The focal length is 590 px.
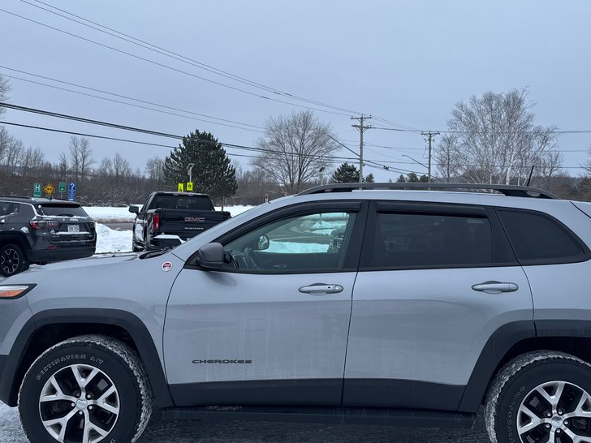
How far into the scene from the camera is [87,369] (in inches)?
145

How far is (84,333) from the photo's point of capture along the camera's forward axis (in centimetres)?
390

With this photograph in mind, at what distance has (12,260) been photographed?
42.3ft

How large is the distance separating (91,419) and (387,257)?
2.05 m

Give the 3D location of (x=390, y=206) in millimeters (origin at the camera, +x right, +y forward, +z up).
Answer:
(614, 3786, 97)

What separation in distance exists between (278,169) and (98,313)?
235 ft

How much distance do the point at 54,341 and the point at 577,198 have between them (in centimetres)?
5610

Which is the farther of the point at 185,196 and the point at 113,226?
the point at 113,226

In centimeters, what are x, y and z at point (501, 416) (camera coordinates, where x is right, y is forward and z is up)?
(120, 346, -114)

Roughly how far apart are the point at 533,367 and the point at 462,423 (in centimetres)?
54

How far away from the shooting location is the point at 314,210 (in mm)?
3869

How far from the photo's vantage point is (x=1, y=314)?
385 cm

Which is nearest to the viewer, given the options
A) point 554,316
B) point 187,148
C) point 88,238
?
point 554,316

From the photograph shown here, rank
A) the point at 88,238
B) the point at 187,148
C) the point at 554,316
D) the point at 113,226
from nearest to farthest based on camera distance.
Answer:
the point at 554,316, the point at 88,238, the point at 113,226, the point at 187,148

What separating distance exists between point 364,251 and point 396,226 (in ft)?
0.87

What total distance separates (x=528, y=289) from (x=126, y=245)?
19.9 metres

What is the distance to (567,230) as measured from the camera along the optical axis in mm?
3652

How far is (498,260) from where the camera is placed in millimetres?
3587

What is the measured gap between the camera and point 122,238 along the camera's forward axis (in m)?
24.2

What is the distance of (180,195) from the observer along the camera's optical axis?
15546 millimetres

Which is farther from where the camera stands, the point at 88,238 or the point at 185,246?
the point at 88,238

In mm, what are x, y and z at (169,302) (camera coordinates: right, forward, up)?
(-761, 3652, -487)

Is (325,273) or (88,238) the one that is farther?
(88,238)
